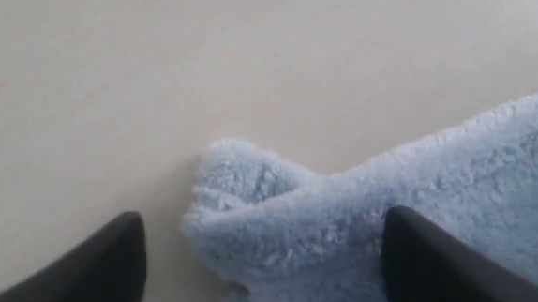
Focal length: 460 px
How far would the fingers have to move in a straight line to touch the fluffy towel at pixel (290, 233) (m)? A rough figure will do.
0.01

